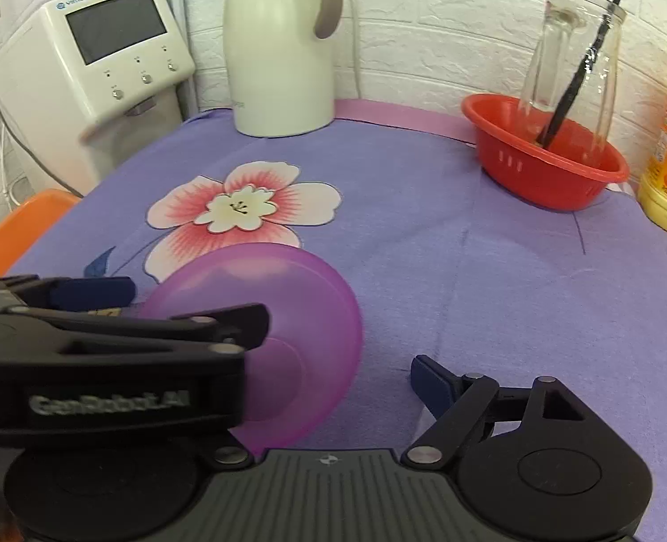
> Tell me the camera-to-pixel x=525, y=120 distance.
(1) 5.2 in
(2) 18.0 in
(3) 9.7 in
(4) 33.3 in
(3) 9.7 in
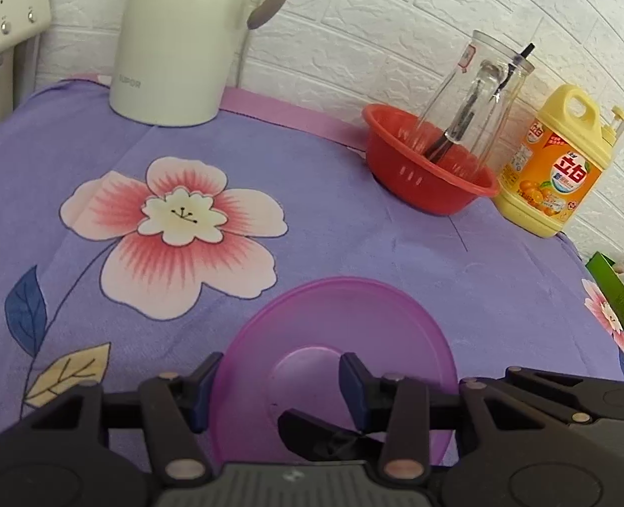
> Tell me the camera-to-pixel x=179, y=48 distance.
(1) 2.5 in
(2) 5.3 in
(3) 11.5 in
(3) 11.5 in
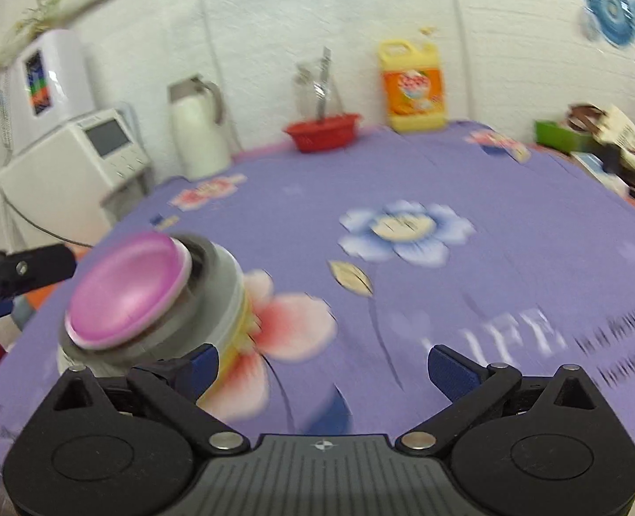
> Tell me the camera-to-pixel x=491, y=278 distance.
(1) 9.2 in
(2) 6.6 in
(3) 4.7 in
(1) 9.2 in
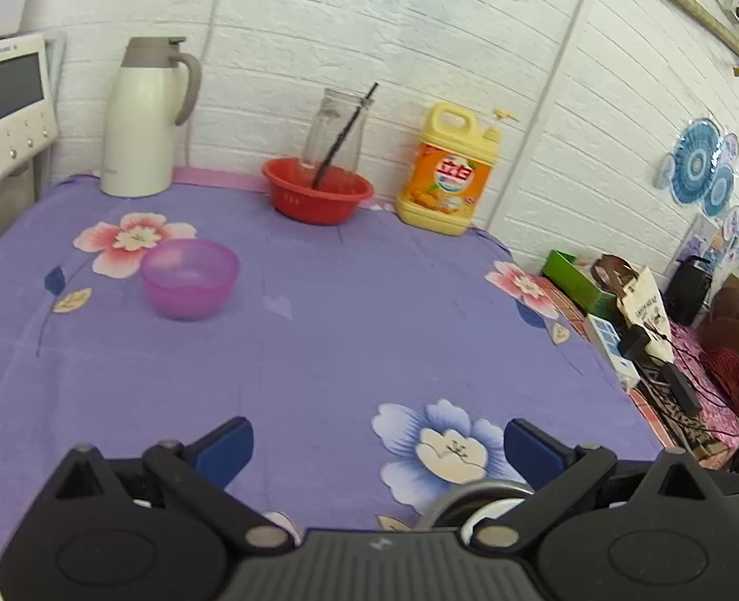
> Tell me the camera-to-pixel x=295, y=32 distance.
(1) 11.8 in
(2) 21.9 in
(2) 21.9 in
